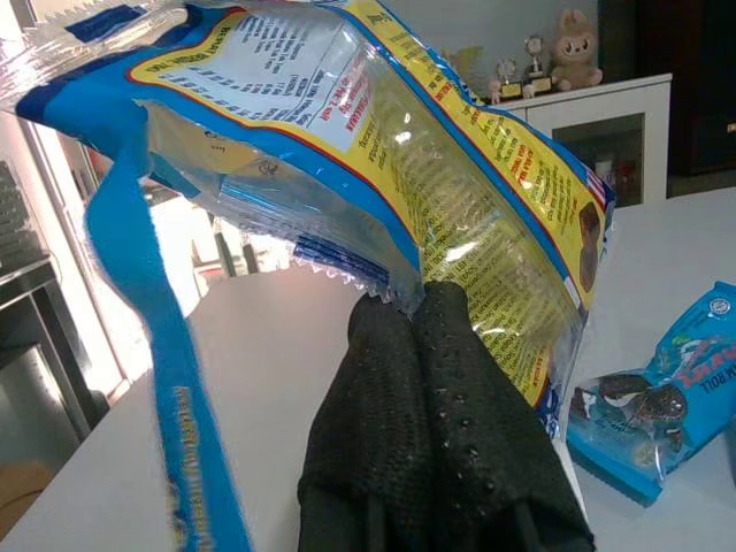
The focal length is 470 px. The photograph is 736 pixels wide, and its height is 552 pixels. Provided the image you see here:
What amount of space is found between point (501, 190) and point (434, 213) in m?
0.020

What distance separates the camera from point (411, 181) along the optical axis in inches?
4.41

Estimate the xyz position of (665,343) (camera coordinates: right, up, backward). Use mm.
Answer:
(203, -47, -328)

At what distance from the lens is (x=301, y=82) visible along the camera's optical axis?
4.07 inches

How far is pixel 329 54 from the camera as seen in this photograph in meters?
0.110

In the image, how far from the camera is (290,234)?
93 millimetres

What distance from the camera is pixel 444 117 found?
0.389 feet

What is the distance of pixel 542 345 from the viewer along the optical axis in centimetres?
11.9

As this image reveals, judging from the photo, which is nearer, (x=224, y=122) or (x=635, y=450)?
(x=224, y=122)

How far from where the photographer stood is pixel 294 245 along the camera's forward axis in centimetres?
9.6

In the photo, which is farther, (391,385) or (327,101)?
(327,101)

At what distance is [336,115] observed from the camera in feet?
0.327

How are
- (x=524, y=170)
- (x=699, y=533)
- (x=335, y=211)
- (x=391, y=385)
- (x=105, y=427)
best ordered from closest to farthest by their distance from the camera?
(x=391, y=385) < (x=335, y=211) < (x=524, y=170) < (x=699, y=533) < (x=105, y=427)

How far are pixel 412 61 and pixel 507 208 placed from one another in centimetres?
4.5

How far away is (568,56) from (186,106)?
5.257 feet

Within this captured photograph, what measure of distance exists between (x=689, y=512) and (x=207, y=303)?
59.6cm

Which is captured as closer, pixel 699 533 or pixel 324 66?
pixel 324 66

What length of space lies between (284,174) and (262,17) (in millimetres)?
53

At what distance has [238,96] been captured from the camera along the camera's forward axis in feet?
0.310

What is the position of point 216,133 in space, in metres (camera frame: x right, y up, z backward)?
(-0.028, 0.025, -0.085)

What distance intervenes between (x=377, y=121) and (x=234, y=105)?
3.3cm

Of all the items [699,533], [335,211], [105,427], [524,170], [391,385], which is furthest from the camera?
[105,427]

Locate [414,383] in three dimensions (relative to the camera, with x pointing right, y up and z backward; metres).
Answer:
(0.006, -0.015, -0.067)
